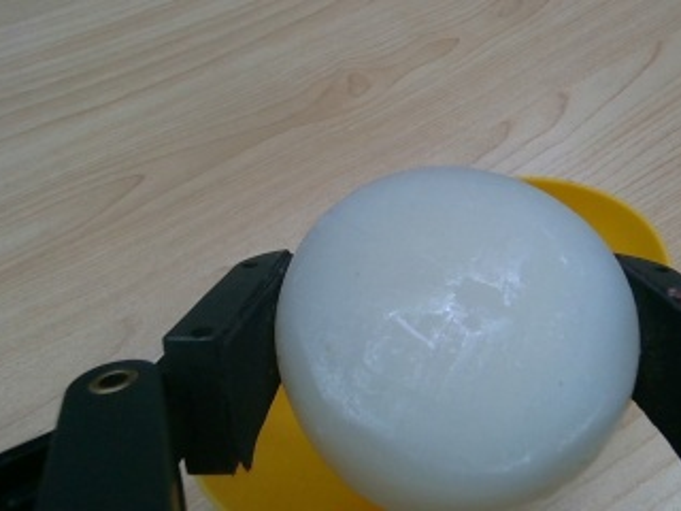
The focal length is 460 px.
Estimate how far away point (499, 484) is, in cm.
6.6
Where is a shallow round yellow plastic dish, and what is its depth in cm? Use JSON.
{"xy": [290, 482], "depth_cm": 10.8}
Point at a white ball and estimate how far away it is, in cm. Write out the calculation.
Position in the image: (456, 314)
Edges: (277, 339), (637, 339)
Size in the image = 637 - 277 = 360 px
Real size ≈ 6.1 cm
Distance from the camera = focal length * real size / size in the image = 460 * 6.1 / 360 = 7.8 cm
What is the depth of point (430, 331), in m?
0.072
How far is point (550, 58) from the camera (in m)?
0.229
